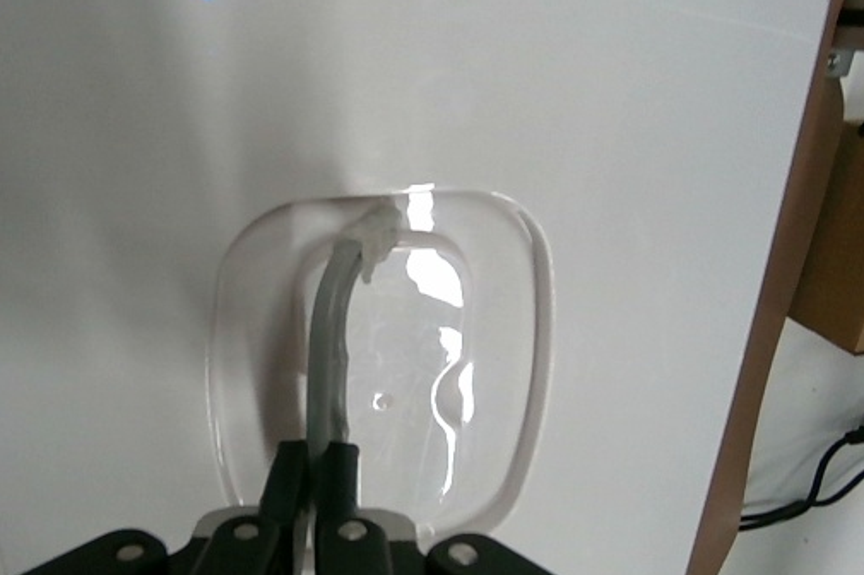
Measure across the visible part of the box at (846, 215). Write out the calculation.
True span ≈ 16.2 cm
Endpoints: (846, 125), (846, 348)
Apparent span = 348 − 125 = 223 px
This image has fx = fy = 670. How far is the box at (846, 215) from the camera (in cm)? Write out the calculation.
Distance from the camera = focal length × true span ÷ apparent span = 670 × 16.2 ÷ 223 = 48.7 cm
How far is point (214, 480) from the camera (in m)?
0.21
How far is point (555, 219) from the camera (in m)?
0.23
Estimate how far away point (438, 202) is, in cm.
21.5
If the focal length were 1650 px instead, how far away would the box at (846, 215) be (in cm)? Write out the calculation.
Distance from the camera = focal length × true span ÷ apparent span = 1650 × 16.2 ÷ 223 = 119.9 cm
